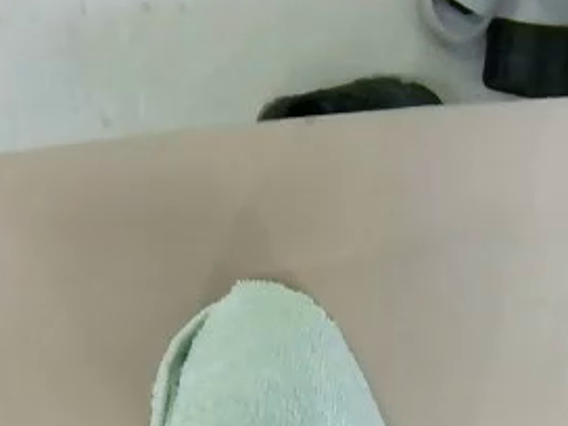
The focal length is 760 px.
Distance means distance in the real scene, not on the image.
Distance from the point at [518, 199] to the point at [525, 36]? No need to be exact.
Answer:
roughly 882 mm
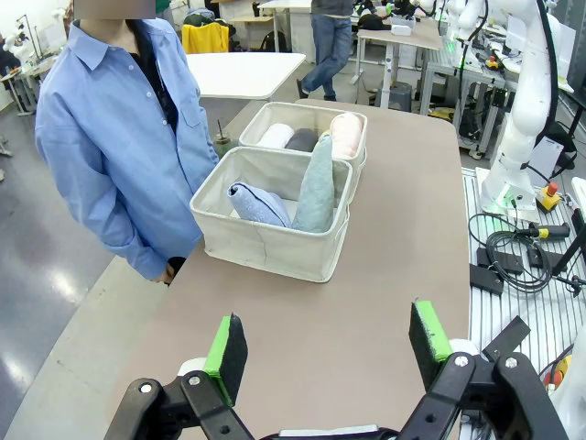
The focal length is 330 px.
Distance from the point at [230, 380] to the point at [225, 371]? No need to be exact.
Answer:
roughly 6 mm
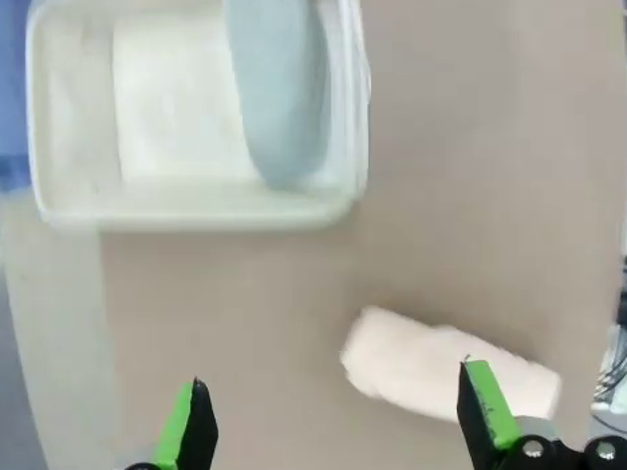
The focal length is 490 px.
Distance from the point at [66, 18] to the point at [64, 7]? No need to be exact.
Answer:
roughly 19 mm
